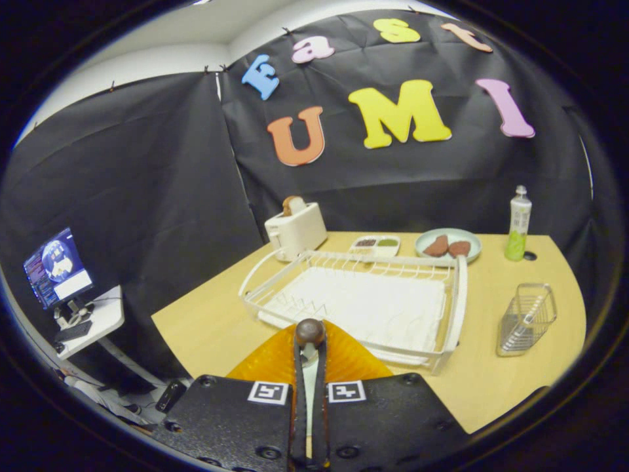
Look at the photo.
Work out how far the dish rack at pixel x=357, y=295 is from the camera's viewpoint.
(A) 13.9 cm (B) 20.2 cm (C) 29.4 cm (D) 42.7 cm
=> (D) 42.7 cm
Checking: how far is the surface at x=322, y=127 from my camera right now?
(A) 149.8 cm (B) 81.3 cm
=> (B) 81.3 cm
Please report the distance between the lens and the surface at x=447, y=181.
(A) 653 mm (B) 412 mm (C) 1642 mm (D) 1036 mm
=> (A) 653 mm
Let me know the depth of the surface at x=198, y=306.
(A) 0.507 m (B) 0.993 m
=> (A) 0.507 m
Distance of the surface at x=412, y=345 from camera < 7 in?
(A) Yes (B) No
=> (B) No
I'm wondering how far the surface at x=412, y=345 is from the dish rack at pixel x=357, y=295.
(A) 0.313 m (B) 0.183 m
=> (B) 0.183 m
